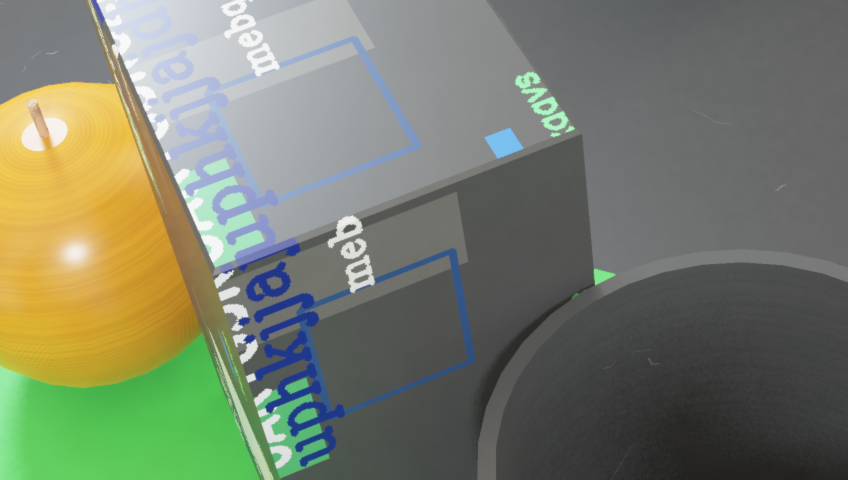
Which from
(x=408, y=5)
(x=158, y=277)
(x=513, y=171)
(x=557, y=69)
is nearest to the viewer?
(x=513, y=171)

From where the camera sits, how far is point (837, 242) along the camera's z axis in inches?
55.54

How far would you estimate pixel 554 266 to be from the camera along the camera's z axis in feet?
0.994

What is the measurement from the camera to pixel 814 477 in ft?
1.144

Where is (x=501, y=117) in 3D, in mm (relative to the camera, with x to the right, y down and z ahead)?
(12, -20, 287)

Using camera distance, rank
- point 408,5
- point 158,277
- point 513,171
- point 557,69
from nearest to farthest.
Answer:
1. point 513,171
2. point 408,5
3. point 158,277
4. point 557,69

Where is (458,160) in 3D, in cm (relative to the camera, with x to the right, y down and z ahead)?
(0.5, -1.3, 28.1)

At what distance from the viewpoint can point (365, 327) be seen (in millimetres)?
295

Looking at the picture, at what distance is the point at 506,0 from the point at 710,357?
1.350 m

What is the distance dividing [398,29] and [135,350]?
14.5 centimetres

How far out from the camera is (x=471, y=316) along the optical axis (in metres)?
0.303

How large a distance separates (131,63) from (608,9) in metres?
1.352

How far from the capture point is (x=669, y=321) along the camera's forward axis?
319mm

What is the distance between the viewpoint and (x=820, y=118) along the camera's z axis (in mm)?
1503

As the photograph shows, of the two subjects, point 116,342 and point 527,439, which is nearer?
point 527,439

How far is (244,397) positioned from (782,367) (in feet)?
0.327

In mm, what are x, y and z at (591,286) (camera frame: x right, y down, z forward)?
(29, 8, 311)

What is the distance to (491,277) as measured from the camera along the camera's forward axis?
29.8 centimetres

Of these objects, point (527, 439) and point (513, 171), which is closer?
point (513, 171)

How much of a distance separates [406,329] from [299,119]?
0.130 ft

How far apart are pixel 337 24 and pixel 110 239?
0.389 ft

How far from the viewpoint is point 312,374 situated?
29.8cm
